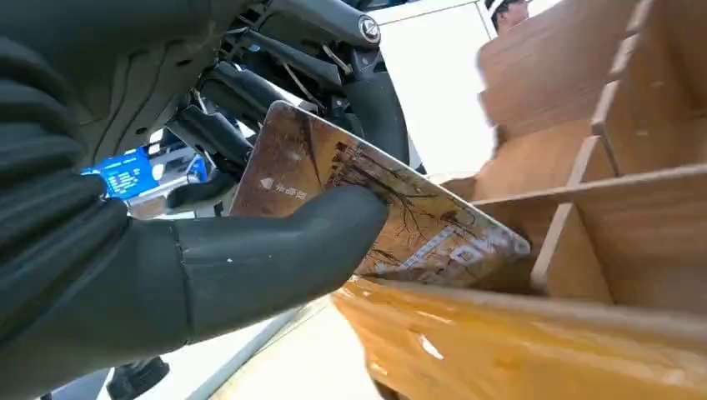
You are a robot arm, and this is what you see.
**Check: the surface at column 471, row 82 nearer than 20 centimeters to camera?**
No

